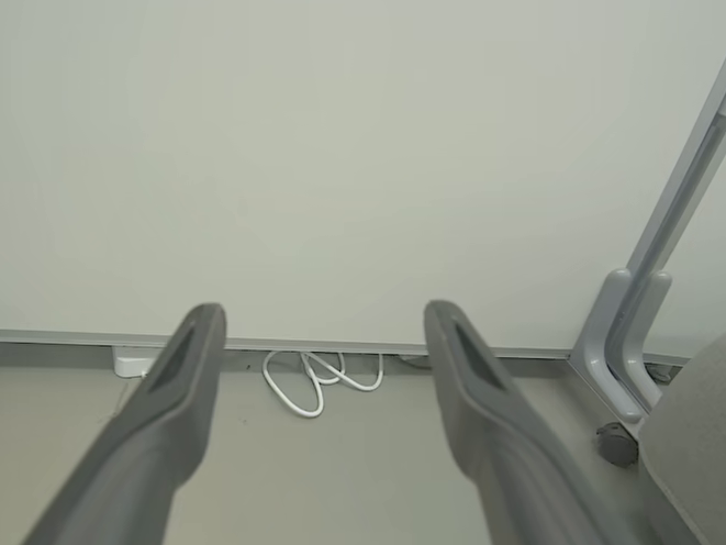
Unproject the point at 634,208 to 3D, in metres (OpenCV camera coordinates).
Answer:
(0.397, -0.094, 0.797)

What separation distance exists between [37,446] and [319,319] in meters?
0.400

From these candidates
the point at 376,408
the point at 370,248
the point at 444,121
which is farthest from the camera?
the point at 376,408

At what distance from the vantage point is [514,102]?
2.229 ft

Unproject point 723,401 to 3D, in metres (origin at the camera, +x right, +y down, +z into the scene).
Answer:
(0.378, 0.136, 0.566)

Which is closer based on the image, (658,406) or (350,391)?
(658,406)

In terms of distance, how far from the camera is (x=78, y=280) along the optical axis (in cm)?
68.6

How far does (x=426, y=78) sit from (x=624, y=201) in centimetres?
36.0

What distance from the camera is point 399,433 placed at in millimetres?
788

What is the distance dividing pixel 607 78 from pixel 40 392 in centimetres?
86.2

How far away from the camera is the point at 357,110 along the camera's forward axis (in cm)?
64.6

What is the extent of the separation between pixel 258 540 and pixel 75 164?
0.483 m

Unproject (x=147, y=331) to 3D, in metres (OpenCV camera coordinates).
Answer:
(-0.304, 0.083, 0.746)

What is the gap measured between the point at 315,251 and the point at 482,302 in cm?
27.9

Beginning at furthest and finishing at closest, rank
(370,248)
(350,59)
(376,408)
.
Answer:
(376,408)
(370,248)
(350,59)

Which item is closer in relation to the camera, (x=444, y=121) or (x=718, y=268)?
(x=444, y=121)

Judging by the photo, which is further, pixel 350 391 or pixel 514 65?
pixel 350 391

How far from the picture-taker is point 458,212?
0.745 m

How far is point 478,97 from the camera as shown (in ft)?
2.189

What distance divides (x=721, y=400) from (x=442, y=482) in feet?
1.132

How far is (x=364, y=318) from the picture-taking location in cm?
80.6

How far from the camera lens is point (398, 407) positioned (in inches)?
32.85

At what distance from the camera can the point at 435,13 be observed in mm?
609
